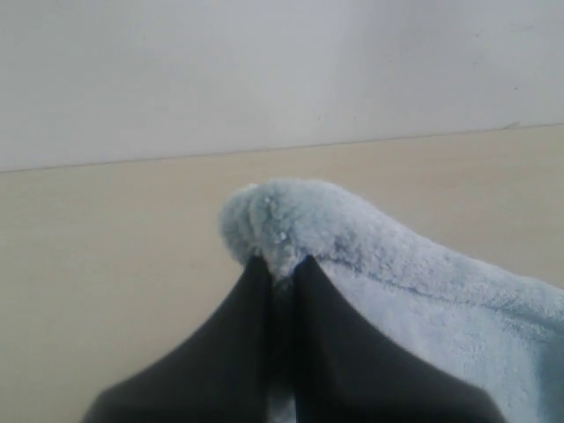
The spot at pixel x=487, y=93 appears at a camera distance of fifty-seven centimetres.
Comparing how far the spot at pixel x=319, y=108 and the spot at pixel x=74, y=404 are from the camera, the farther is the spot at pixel x=319, y=108.
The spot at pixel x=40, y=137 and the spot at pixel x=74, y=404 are thirty-seven centimetres apart.
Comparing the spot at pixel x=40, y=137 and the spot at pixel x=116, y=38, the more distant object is the spot at pixel x=40, y=137.
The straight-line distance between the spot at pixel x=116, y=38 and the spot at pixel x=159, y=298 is thirty centimetres.
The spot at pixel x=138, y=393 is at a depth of six centimetres.
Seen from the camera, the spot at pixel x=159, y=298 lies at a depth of forty-seven centimetres.
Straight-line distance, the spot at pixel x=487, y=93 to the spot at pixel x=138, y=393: sixty-one centimetres.
